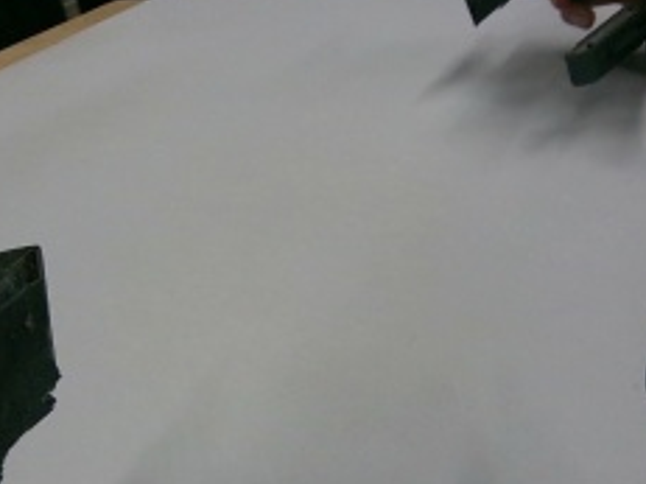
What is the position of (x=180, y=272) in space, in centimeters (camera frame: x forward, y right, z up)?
(26.8, -6.4, -1.4)

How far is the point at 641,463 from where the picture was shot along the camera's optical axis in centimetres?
18.5

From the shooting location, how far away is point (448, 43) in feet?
1.57

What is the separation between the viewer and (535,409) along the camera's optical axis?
20.2 cm

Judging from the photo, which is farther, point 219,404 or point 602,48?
point 602,48

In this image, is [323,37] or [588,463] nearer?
[588,463]

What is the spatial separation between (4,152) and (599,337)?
0.35m

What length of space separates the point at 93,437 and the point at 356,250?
5.27 inches

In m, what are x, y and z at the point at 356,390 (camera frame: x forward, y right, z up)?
(0.211, 0.011, -0.052)

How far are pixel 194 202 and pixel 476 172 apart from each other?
14.8 cm

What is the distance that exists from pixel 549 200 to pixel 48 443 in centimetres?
24.2

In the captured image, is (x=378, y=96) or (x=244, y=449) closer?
(x=244, y=449)

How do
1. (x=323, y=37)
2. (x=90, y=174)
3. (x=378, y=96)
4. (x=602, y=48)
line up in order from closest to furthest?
(x=602, y=48), (x=90, y=174), (x=378, y=96), (x=323, y=37)

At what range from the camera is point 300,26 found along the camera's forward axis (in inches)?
20.79

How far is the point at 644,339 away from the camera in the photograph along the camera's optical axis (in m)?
0.23

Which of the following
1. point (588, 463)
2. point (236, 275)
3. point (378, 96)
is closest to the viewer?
point (588, 463)

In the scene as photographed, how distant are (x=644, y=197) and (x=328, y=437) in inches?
7.91

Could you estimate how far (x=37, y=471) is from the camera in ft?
0.62

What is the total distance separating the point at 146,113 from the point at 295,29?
17.9 cm

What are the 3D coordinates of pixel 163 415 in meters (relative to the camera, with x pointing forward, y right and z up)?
(0.206, -0.055, -0.060)

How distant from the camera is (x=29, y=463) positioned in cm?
19.2

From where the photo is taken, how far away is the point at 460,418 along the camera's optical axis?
7.89 inches

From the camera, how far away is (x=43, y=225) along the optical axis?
11.94 inches
